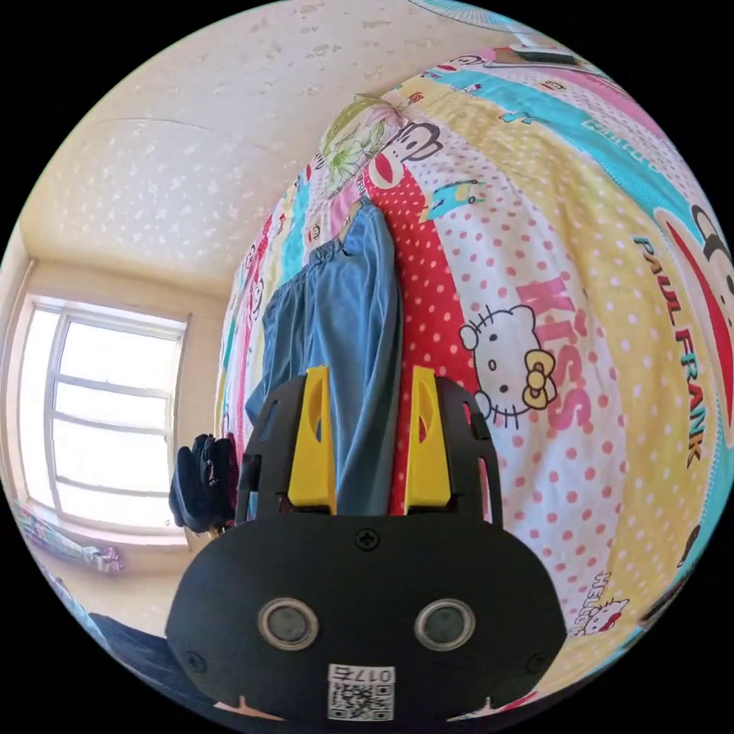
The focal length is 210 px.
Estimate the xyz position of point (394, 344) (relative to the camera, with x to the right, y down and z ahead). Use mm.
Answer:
(28, -31, 216)

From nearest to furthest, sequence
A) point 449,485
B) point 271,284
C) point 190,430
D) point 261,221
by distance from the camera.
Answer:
point 449,485, point 271,284, point 261,221, point 190,430

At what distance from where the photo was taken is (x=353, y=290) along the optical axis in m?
0.283

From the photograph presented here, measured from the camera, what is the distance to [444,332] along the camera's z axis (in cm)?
18.2

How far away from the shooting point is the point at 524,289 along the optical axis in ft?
0.428

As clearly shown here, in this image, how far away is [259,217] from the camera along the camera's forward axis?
861 mm

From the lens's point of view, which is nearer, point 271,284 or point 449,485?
point 449,485

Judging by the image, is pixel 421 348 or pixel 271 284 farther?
pixel 271 284

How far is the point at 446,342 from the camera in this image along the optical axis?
179 millimetres

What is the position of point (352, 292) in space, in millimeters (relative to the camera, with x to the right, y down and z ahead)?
(-21, -114, 285)

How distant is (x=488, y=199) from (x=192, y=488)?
1.003 m

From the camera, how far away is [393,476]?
204 millimetres

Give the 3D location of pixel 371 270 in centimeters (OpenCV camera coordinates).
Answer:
(0.5, -13.2, 25.4)

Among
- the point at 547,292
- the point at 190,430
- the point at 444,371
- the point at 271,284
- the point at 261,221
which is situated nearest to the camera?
the point at 547,292

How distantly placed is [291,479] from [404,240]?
0.904 feet

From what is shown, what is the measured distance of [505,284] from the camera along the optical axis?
0.465 ft

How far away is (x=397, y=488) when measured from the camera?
19.8cm

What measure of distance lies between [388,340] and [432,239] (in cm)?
12.3

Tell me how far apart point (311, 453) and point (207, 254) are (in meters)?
1.616

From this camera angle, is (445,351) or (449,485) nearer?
(449,485)

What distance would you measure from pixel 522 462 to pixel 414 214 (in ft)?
0.945

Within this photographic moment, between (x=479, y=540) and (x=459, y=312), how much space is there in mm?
170

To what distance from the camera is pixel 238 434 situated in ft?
2.120
